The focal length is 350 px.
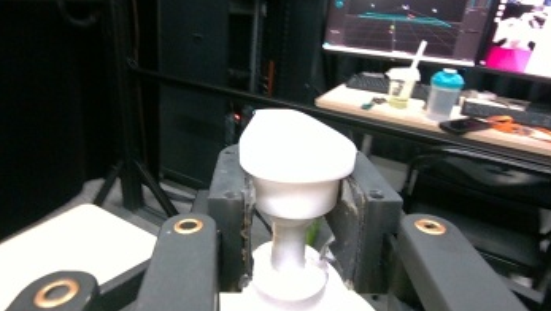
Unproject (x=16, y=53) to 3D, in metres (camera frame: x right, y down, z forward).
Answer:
(-0.942, -0.373, 1.193)

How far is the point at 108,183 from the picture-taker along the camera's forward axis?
1.597 m

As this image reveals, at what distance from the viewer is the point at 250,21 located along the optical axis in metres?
2.051

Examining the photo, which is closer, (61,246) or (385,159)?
(61,246)

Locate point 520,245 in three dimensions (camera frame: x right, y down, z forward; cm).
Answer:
(74.4, 27.3, 108.9)

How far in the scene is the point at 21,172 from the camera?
4.375 ft

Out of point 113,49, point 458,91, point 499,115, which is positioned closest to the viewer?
point 458,91

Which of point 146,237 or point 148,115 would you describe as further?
point 148,115

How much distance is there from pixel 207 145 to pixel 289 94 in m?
0.550

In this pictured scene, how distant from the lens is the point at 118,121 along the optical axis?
60.70 inches

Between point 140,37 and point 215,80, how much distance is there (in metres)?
0.374

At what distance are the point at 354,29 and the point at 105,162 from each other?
1.377 meters

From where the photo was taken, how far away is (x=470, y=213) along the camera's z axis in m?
1.201

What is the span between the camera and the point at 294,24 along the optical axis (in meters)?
1.826

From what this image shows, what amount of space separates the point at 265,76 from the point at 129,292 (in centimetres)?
216.8

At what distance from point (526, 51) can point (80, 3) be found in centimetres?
167.5

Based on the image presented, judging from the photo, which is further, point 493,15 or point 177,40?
point 177,40

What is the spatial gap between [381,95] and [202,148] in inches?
36.65

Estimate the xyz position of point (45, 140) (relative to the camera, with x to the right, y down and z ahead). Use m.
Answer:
(-0.971, -0.064, 1.395)

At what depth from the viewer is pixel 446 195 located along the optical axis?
1267 millimetres

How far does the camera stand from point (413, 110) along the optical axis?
3.999 ft

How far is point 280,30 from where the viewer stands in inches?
79.50

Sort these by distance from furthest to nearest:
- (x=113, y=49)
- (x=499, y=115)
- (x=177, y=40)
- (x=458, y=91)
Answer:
(x=177, y=40) → (x=113, y=49) → (x=499, y=115) → (x=458, y=91)
